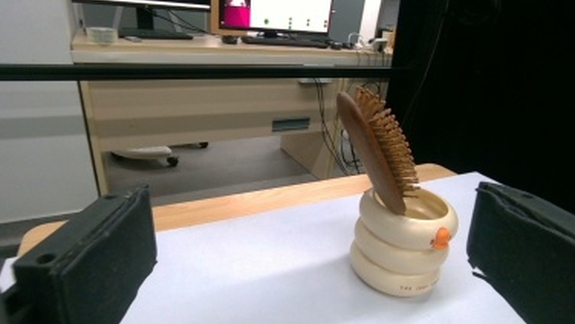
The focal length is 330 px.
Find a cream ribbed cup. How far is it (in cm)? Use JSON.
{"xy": [404, 251], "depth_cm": 33.6}
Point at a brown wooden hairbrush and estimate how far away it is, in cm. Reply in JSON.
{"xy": [378, 147], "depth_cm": 28.3}
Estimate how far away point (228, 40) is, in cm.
150.1
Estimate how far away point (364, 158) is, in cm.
30.2
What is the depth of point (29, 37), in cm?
108.5
